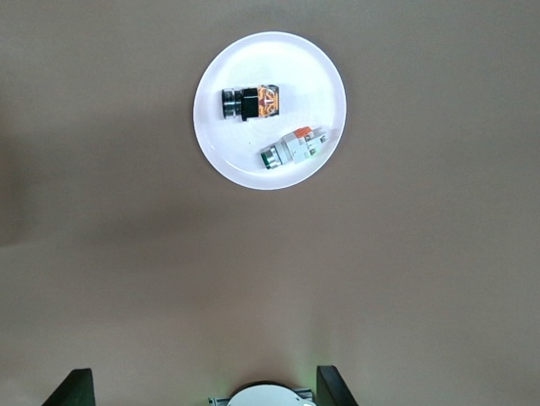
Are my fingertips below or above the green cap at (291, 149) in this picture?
The fingertips appear below the green cap at (291, 149) in the picture.
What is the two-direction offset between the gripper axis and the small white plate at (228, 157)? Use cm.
1.2 centimetres to the right and 12.2 centimetres up, then it's aligned.
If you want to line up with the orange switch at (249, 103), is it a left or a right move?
Going by the photo, right.
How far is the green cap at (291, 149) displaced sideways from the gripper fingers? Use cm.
For the green cap at (291, 149): 8.8 centimetres to the right.
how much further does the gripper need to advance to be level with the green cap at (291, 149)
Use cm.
Roughly 30.9 centimetres.
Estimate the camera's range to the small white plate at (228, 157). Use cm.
The depth is 49.1 centimetres.
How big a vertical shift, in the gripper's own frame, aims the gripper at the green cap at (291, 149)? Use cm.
13.0 centimetres up relative to the gripper axis.
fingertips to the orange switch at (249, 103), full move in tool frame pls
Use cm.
The TCP reaches the orange switch at (249, 103) after a tool-frame translation of 3.6 centimetres to the right, 18.1 centimetres up and 29.7 centimetres forward.
